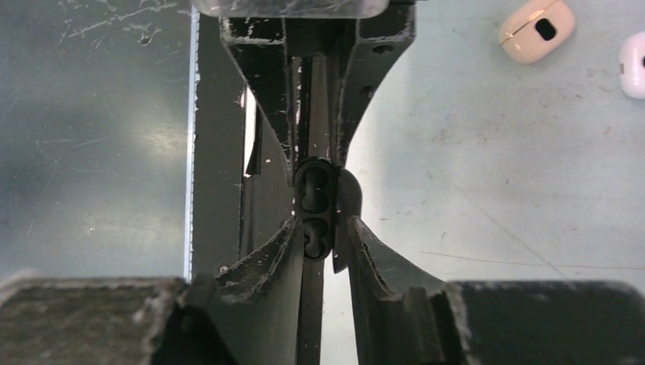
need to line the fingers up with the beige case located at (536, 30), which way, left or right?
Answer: right
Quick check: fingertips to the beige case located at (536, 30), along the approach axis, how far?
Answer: roughly 18.6 cm
